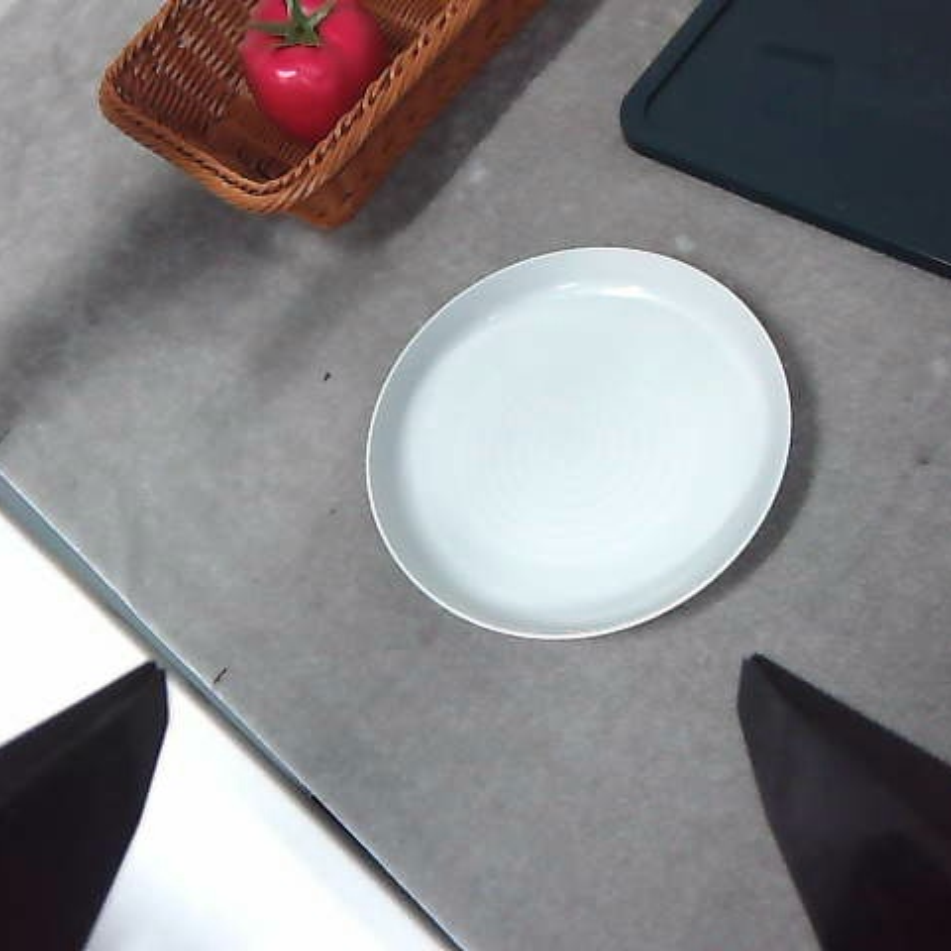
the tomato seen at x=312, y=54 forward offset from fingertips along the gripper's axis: 40 cm
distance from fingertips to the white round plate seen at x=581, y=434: 28 cm
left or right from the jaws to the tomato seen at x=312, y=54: left
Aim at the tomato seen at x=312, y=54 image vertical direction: up
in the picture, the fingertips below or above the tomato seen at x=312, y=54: below
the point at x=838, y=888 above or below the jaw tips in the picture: below
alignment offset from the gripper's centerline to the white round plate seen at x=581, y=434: 6 cm to the right, 6 cm down
